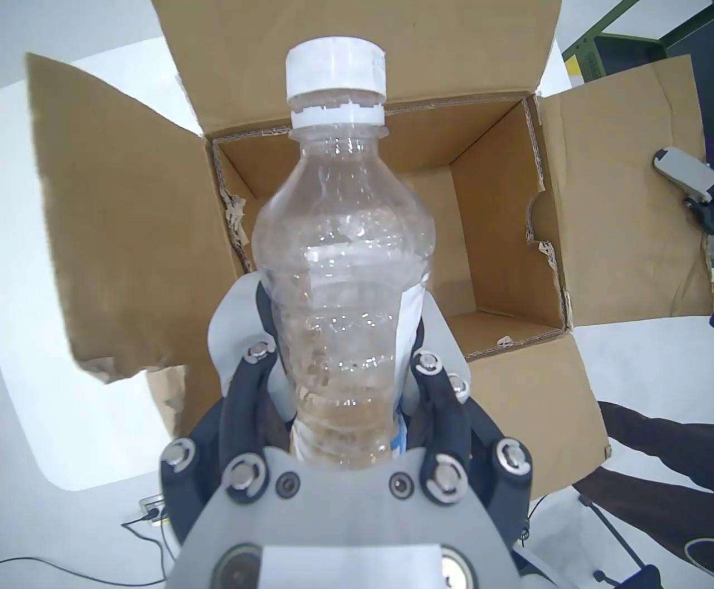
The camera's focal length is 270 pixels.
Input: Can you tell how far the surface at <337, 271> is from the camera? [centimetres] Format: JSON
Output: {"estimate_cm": 8.0}
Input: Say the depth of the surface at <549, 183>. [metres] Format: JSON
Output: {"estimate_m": 0.263}
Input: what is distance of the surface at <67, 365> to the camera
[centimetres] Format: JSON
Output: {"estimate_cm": 33.9}
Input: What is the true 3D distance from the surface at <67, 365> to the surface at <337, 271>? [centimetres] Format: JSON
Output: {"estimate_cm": 47.1}
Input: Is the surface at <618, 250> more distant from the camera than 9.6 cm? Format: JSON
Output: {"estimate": true}
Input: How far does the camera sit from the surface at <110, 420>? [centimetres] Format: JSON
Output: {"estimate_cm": 35.0}
